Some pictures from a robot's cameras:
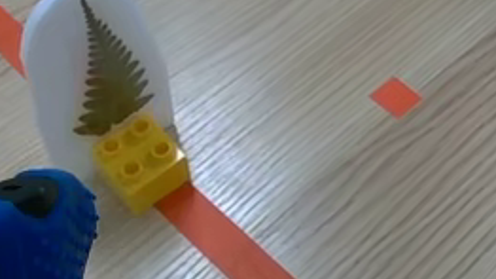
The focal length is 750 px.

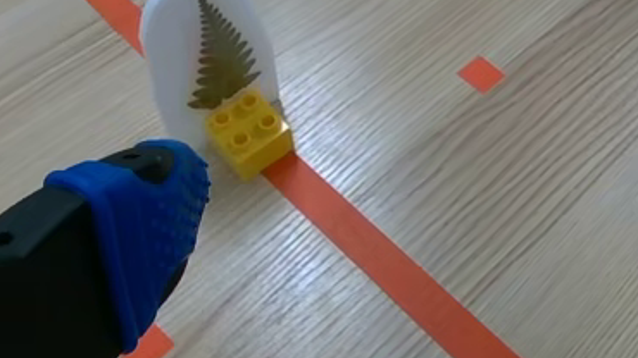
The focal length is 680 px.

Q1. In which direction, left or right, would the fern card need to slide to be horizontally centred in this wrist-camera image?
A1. Right.

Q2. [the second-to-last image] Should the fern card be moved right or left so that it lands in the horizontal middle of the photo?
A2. Right.

